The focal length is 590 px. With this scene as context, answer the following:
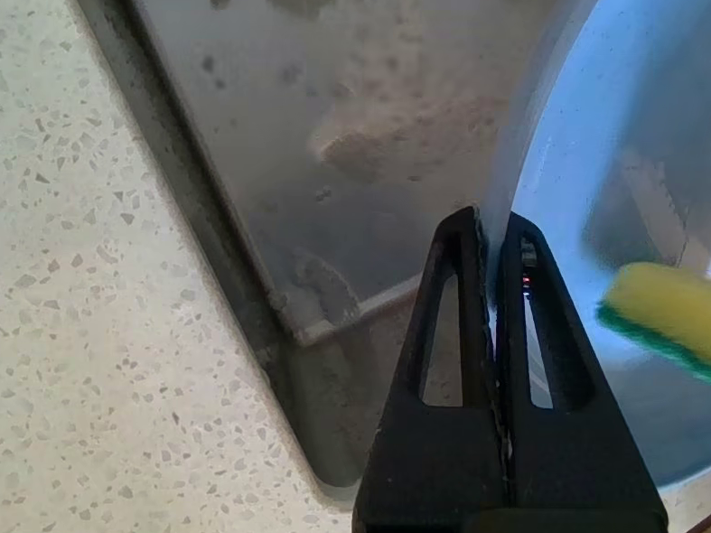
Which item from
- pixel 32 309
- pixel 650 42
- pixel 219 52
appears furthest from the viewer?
pixel 219 52

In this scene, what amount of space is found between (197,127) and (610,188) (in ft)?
1.088

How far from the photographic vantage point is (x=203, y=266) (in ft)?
0.770

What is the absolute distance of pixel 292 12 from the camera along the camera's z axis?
428mm

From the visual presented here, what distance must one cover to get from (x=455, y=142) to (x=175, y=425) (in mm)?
326

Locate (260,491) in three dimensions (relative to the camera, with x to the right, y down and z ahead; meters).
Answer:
(-0.037, 0.090, 0.240)

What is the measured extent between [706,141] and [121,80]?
20.8 cm

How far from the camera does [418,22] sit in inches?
17.75

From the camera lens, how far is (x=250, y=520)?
239 mm

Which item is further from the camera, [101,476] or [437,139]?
[437,139]

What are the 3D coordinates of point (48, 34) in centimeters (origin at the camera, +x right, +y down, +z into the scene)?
(-10.8, -8.3, 21.8)

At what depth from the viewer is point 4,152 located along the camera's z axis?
217 mm

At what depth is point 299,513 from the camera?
243 millimetres

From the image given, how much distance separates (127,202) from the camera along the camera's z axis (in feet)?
0.745

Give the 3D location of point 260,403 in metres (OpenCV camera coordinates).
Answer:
(-0.037, 0.055, 0.239)

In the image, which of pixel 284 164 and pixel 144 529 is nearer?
pixel 144 529

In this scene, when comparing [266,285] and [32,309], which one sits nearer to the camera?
[32,309]

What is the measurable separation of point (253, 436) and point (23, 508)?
81 millimetres

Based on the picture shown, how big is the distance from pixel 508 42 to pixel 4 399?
421 millimetres

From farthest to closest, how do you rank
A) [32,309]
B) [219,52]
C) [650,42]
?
[219,52] > [32,309] > [650,42]

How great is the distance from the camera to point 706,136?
0.169 metres

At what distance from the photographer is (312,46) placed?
1.432ft

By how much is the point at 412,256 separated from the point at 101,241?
274 millimetres
